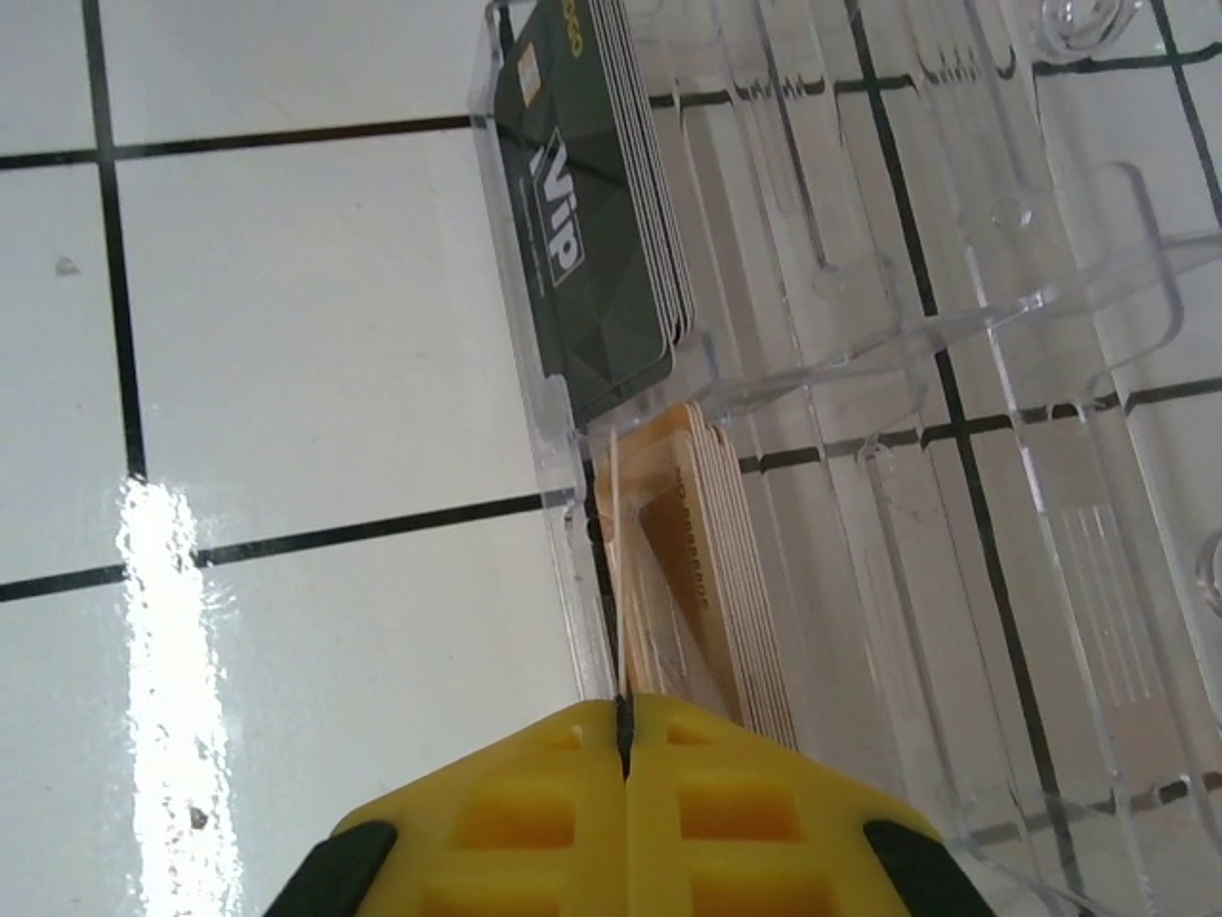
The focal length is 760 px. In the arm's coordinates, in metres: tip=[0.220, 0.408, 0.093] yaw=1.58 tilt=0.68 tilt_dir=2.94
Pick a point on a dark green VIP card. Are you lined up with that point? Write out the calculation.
Dark green VIP card: at (600, 325)
Where the gripper would land, going straight down: (566, 690)
Error right in the picture ≈ 0.004 m
Error up in the picture ≈ 0.073 m
Picture right, in the arm's axes = (cos(yaw), sin(yaw)) = (cos(1.58), sin(1.58)) = (-0.009, 1.000)
Picture up, in the arm's axes = (-sin(yaw), cos(yaw)) = (-1.000, -0.009)
Move = error right * picture right + error up * picture up = 0.004 * (-0.009, 1.000) + 0.073 * (-1.000, -0.009) = (-0.073, 0.003) m
Goal = tip + move = (0.220, 0.408) + (-0.073, 0.003) = (0.147, 0.411) m
Length of the move = sqrt((-0.073)^2 + 0.003^2) = 0.073 m
Lined up (within 0.02 m)? 0.073 >= 0.02, so no
